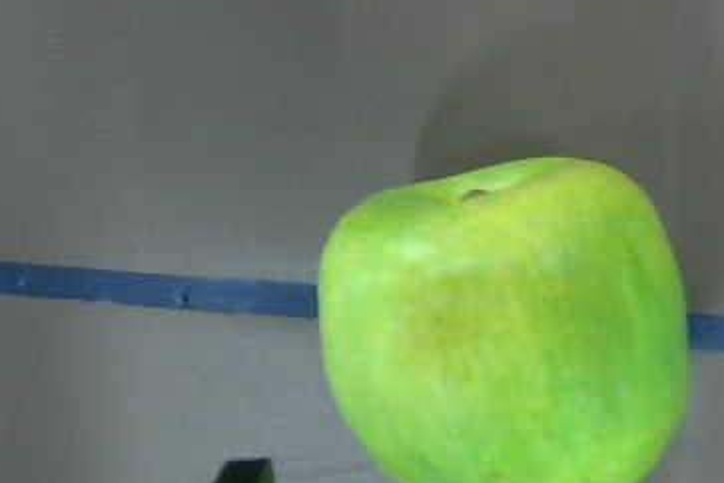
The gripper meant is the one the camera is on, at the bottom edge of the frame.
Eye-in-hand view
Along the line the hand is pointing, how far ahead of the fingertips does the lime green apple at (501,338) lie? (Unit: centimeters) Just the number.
2.8
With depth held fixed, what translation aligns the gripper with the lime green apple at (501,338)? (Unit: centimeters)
left: 0.8, up: 1.5
